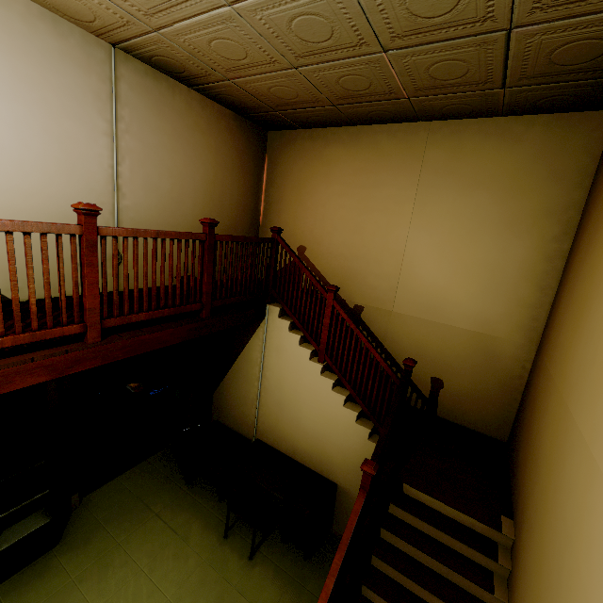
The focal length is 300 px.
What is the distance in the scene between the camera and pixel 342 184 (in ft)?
16.6

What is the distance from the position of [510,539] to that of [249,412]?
348 cm

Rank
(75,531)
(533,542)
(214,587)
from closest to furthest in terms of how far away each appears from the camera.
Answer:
(533,542) < (214,587) < (75,531)

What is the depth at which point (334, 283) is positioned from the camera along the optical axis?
5.39m

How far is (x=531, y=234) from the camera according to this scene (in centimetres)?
385

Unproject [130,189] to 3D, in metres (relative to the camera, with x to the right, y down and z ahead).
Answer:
(-2.17, -1.42, 3.83)

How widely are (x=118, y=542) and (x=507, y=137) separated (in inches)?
281

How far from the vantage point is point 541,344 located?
3826mm

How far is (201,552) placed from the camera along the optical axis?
382cm

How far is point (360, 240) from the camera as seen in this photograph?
16.5 ft

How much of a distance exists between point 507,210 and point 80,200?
522 centimetres

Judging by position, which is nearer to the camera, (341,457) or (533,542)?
(533,542)

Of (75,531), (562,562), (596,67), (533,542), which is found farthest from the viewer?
(75,531)

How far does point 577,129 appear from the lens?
350 cm

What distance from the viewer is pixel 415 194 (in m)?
4.49

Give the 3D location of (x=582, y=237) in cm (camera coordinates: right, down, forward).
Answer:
(305, -69, 327)

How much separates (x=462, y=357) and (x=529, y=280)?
137cm

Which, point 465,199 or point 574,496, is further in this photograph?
point 465,199

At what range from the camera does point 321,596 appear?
7.79 ft

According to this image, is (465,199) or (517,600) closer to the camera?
(517,600)

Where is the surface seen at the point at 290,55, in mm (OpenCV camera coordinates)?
(-110, -2511, 3072)

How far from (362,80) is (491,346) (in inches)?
150

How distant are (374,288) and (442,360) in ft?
4.96
